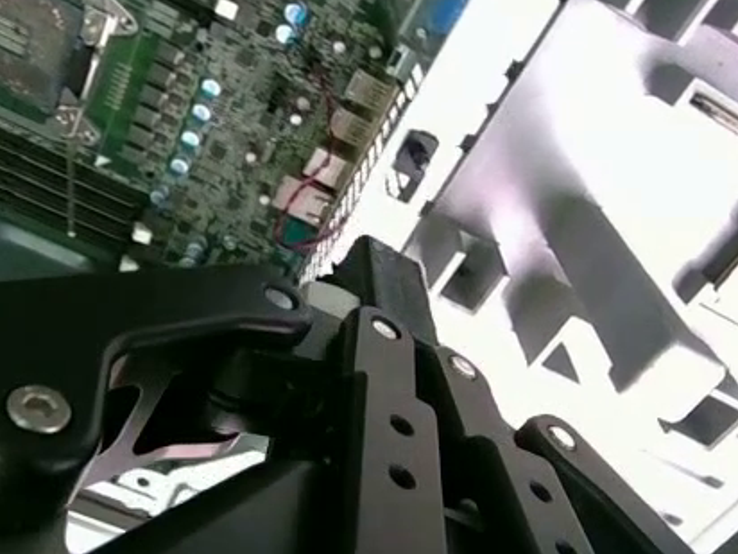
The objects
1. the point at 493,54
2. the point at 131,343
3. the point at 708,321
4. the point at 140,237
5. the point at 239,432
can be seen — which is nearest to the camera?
the point at 131,343

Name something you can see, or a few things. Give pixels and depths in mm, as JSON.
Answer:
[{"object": "socket", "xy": [4, 29], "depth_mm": 312}]

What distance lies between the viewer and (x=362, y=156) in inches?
12.27

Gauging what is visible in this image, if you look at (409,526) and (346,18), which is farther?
(346,18)

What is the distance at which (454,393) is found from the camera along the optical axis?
0.389ft

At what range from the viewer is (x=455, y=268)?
38.3 cm

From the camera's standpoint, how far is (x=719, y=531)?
1.630 feet

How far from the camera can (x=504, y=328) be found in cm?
41.2

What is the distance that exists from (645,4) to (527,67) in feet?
0.178

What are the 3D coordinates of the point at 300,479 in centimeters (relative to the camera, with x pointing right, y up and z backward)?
(-0.9, -2.5, -8.6)

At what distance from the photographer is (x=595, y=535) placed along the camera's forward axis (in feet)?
0.352

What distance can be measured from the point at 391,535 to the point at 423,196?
0.432 ft

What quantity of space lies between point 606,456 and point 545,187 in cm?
19.6

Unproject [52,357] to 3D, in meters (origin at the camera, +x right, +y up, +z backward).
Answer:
(-0.037, -0.009, -0.081)

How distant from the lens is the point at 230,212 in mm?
357

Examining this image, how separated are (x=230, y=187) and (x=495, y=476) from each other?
0.278 meters

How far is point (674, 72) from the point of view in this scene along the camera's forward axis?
33.9cm

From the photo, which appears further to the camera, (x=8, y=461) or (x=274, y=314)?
(x=274, y=314)
